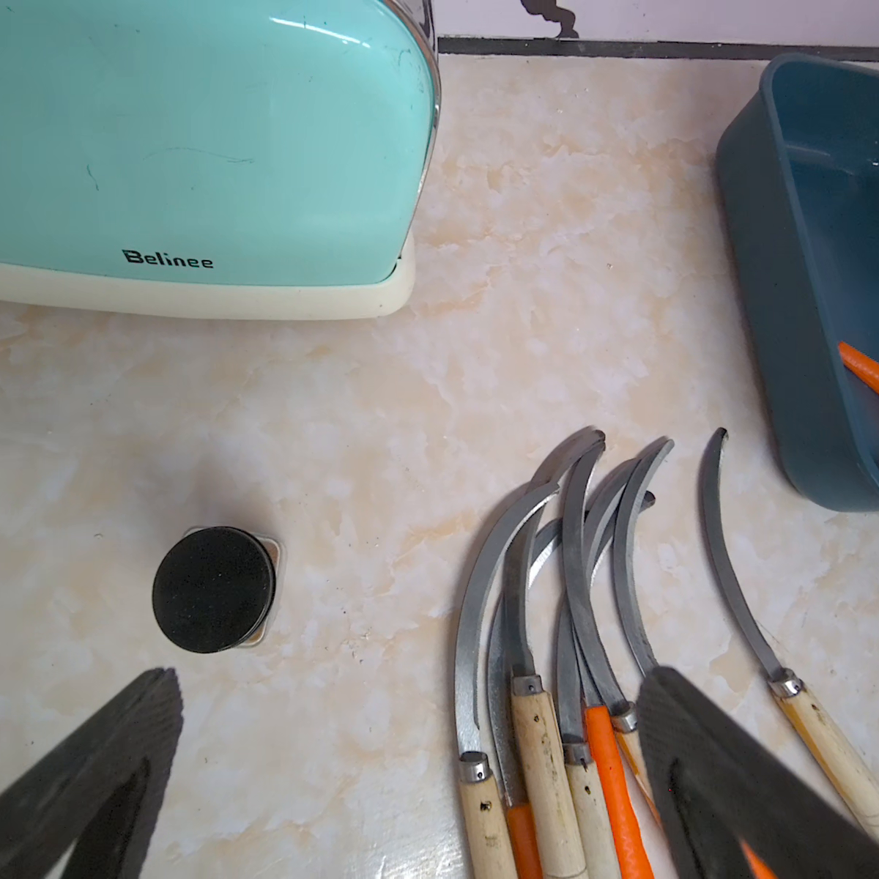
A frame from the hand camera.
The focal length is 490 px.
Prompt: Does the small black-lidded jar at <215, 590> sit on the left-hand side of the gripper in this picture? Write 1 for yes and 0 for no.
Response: 1

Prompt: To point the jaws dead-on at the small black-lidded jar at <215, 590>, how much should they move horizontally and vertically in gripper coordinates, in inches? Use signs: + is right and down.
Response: (-2.7, 1.8)

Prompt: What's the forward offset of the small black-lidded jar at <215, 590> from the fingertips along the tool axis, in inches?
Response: 2.8

